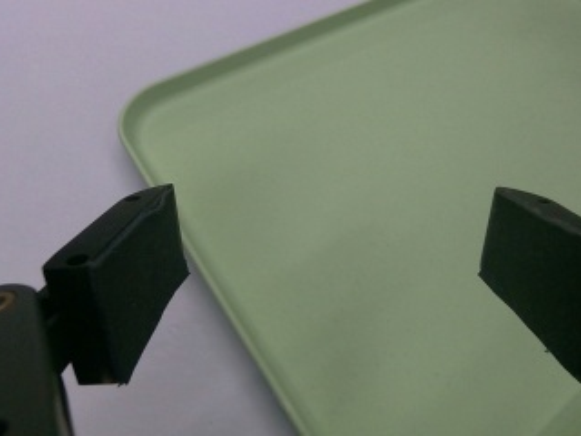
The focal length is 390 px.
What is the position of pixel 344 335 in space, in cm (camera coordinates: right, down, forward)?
(2.4, 5.2, 17.5)

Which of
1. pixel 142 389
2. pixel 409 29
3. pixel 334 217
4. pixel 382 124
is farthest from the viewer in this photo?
pixel 409 29

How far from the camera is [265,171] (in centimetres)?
22.0

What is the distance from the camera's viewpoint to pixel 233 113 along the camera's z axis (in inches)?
9.48

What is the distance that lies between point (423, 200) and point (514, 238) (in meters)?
0.122

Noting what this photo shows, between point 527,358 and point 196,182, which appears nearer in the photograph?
point 527,358

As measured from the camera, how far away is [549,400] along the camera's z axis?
0.531 ft

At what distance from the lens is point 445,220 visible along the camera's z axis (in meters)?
0.206

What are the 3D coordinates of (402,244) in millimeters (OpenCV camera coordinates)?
(57, 13, 199)

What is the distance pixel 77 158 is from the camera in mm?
224

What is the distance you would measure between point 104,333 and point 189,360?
0.105 metres

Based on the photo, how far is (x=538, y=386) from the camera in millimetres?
165

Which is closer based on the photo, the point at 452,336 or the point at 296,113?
the point at 452,336

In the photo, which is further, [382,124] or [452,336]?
[382,124]

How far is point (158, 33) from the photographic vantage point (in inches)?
11.16

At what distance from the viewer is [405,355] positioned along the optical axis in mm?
171

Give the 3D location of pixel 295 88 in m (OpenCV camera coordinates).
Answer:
(0.003, -0.084, 0.253)

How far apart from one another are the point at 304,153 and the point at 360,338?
0.108 m

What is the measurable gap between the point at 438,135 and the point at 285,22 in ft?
0.477

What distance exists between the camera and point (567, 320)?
77mm

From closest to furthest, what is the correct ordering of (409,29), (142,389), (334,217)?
1. (142,389)
2. (334,217)
3. (409,29)

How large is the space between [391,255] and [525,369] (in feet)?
0.251

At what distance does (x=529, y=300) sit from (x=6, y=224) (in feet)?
0.748
